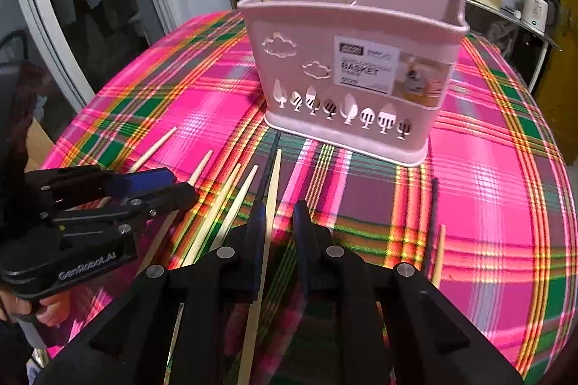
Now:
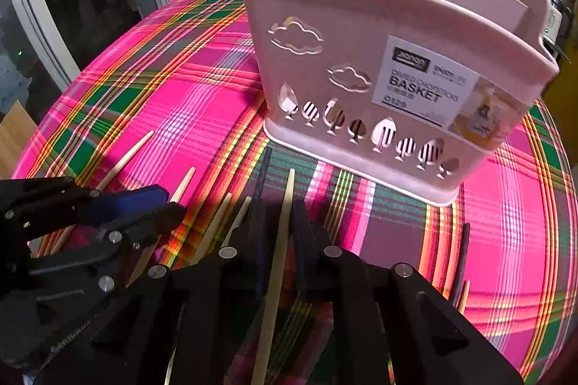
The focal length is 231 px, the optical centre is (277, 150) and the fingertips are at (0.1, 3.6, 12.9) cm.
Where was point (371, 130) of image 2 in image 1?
[339, 106]
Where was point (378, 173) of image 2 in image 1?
[352, 142]
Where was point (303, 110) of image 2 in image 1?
[291, 99]
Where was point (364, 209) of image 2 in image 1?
[342, 169]
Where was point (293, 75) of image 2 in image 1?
[281, 74]
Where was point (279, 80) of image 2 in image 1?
[272, 79]
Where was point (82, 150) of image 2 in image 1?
[111, 148]
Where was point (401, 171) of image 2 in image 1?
[369, 138]
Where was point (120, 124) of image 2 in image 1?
[146, 125]
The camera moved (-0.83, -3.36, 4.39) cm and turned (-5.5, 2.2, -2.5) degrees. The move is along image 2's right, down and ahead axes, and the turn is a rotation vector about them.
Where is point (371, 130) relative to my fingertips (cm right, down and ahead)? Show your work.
Same point in image 1: (339, 106)
Lens distortion: small
Corrected for the turn = (339, 106) rotated by (5.5, -2.2, 2.5) degrees = (333, 86)
Parallax in y = 86 − 130 = -44 px
Pixels from centre = 86 − 150 = -64 px
Depth = (focal length × move down − pixels from centre × move ahead) / parallax = (231 × (-3.36) − (-64) × 4.39) / (-44) = (-776.16 − (-280.96)) / (-44) = -495.2 / (-44) = 11.3 cm
Right of the camera ≈ 4.8 cm
Down from the camera ≈ -1.0 cm
Offset = (right, down, depth) − fingertips = (4.8, -1.0, 11.3) − (0.1, 3.6, 12.9) = (4.7, -4.6, -1.6) cm
Is that point where the fingertips would close? no
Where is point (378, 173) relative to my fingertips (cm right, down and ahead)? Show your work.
Same point in image 1: (352, 142)
Lens distortion: small
Corrected for the turn = (352, 142) rotated by (5.5, -2.2, 2.5) degrees = (344, 123)
Parallax in y = 123 − 173 = -50 px
Pixels from centre = 123 − 150 = -27 px
Depth = (focal length × move down − pixels from centre × move ahead) / parallax = (231 × (-3.36) − (-27) × 4.39) / (-50) = (-776.16 − (-118.53)) / (-50) = -657.63 / (-50) = 13.2 cm
Right of the camera ≈ 6.2 cm
Down from the camera ≈ 1.4 cm
Offset = (right, down, depth) − fingertips = (6.2, 1.4, 13.2) − (0.1, 3.6, 12.9) = (6.1, -2.2, 0.3) cm
Is that point where the fingertips would close? no
